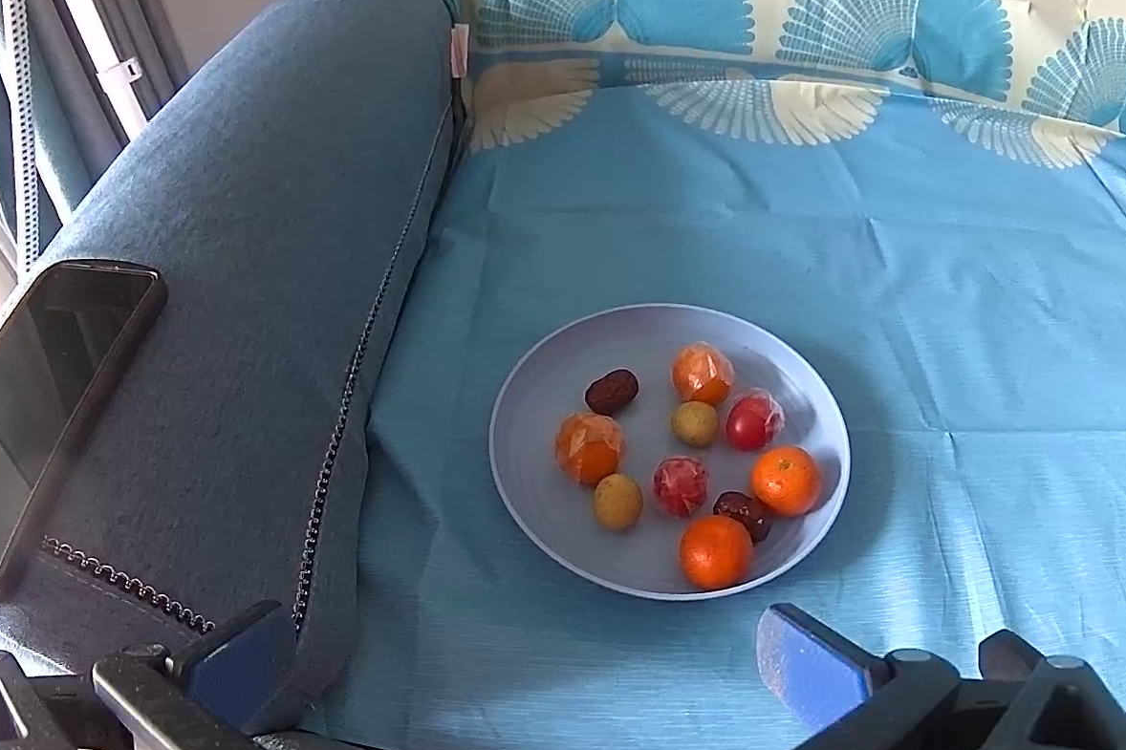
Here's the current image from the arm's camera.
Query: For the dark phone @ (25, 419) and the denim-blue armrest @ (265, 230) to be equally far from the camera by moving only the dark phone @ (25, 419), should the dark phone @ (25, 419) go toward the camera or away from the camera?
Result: Away from the camera
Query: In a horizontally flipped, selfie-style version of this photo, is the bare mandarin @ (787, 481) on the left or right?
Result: Left
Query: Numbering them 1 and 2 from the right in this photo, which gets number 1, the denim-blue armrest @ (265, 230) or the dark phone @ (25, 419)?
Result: The denim-blue armrest
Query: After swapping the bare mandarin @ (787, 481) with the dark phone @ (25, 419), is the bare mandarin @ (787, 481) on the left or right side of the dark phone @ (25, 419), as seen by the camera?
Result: Left
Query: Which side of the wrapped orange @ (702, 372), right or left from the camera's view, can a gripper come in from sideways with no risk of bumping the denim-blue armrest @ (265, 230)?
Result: Right
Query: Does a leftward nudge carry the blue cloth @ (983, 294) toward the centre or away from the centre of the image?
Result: Toward the centre
